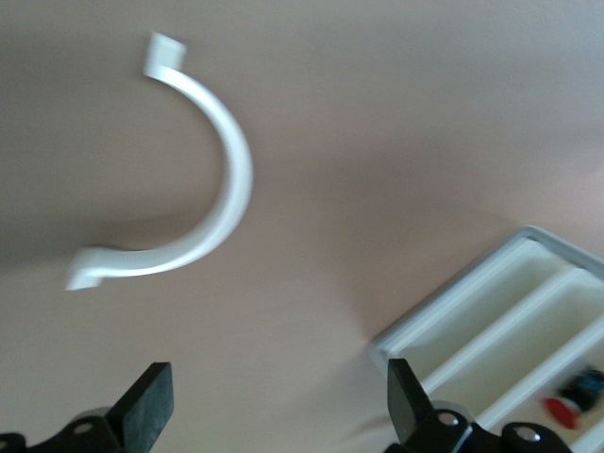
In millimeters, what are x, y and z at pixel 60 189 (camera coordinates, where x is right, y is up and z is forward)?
(-174, 30, 259)

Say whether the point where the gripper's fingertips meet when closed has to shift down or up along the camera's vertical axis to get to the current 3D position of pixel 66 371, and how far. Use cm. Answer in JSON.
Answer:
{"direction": "down", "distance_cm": 6.8}

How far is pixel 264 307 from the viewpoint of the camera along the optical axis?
394 millimetres

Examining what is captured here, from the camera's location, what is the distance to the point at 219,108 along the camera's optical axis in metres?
0.268

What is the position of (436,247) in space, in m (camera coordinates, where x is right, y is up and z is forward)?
(0.165, -0.021, 0.457)

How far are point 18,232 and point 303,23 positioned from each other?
257 millimetres

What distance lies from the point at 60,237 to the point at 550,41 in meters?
0.483

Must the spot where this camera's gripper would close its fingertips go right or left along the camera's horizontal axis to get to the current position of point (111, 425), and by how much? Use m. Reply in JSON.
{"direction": "left", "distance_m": 0.049}

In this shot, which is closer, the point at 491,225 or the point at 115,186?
the point at 115,186

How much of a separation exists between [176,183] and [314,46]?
15.1 centimetres

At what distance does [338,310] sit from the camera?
1.458ft

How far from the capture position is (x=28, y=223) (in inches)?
10.29

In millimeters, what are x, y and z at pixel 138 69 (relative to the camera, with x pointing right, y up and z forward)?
(-111, 107, 241)

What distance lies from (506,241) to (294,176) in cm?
33.6

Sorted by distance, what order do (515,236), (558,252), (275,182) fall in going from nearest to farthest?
1. (275,182)
2. (558,252)
3. (515,236)

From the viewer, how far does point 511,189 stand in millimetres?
458

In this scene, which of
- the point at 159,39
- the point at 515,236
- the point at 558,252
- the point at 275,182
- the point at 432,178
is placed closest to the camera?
the point at 159,39

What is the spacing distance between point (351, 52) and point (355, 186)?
12.1 centimetres

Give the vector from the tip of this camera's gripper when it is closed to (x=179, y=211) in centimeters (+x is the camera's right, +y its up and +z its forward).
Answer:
(-9.3, 7.8, 13.8)

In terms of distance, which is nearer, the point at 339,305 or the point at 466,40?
the point at 466,40

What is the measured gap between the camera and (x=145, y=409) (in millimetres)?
125

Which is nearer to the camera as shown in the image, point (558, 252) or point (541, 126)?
point (541, 126)

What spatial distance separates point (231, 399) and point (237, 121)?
34.0 centimetres

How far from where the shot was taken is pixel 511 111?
1.287ft

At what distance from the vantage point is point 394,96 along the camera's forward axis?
1.076 ft

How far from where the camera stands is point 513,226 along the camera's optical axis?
498mm

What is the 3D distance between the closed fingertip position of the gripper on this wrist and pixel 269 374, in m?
0.315
